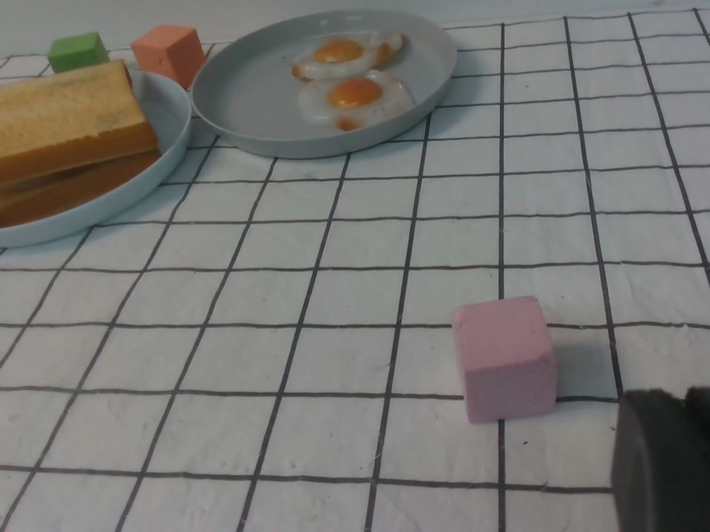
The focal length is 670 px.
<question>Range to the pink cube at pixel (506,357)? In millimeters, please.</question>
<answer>243mm</answer>
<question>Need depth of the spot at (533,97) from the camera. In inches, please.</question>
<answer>17.4in</answer>
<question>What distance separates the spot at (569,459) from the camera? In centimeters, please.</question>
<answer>24.8cm</answer>
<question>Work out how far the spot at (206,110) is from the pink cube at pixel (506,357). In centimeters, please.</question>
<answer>31.9cm</answer>
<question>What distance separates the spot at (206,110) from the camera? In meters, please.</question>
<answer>0.480m</answer>
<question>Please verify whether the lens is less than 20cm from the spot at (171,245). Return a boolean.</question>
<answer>False</answer>
